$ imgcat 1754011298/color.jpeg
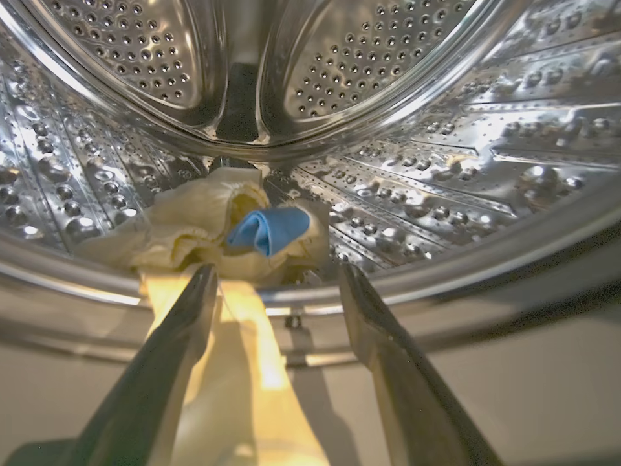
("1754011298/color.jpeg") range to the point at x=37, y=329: 5.1 inches
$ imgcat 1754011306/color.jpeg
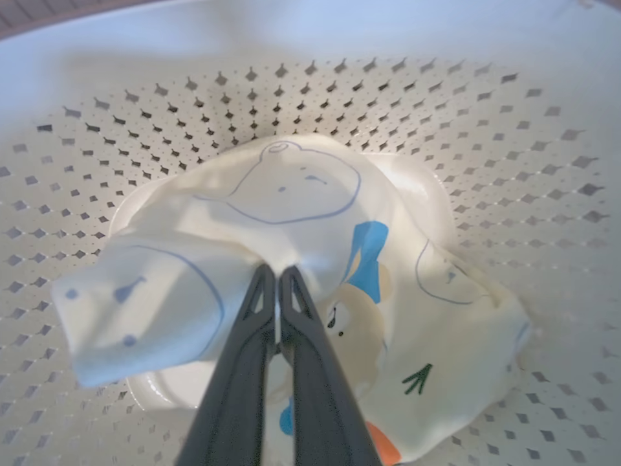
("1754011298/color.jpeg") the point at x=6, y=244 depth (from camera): 5.2 inches
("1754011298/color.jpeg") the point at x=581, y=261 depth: 4.5 inches
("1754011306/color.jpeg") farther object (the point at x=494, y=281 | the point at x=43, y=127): The point at x=494, y=281
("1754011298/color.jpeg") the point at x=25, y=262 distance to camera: 5.5 inches
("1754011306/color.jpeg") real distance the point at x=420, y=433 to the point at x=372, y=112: 6.5 inches
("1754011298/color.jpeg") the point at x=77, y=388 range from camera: 4.9 inches
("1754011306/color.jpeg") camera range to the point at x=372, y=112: 6.8 inches
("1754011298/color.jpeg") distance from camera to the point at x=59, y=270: 5.7 inches
